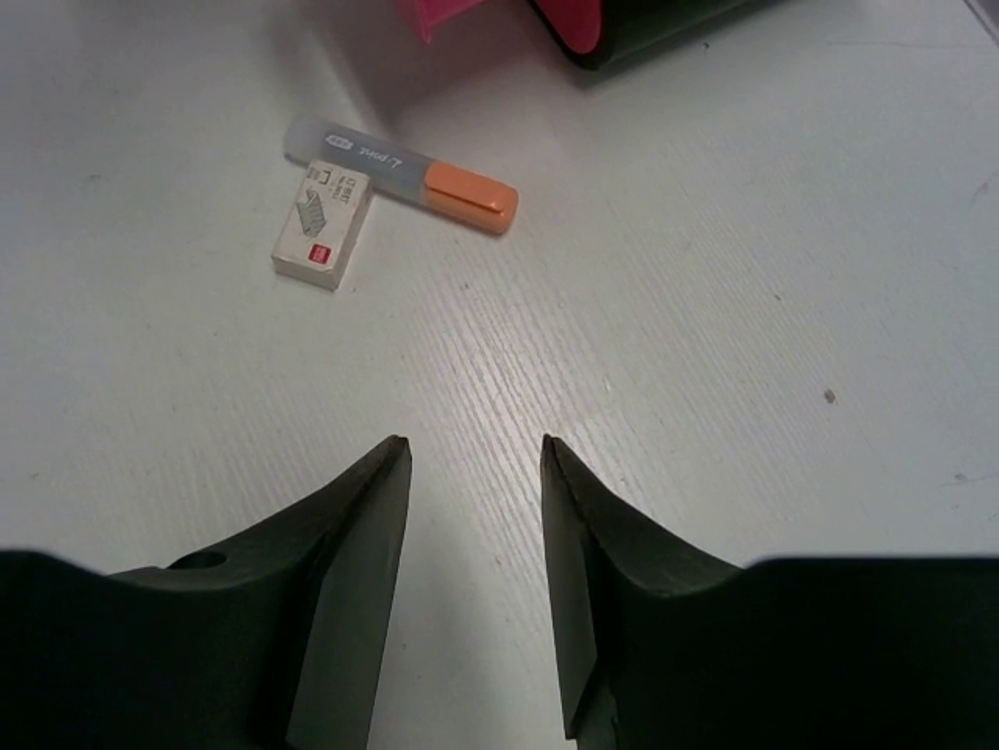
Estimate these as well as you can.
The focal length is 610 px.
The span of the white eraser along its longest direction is 0.06 m.
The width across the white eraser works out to 0.03 m.
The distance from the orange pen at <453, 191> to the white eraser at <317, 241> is 0.07 m.
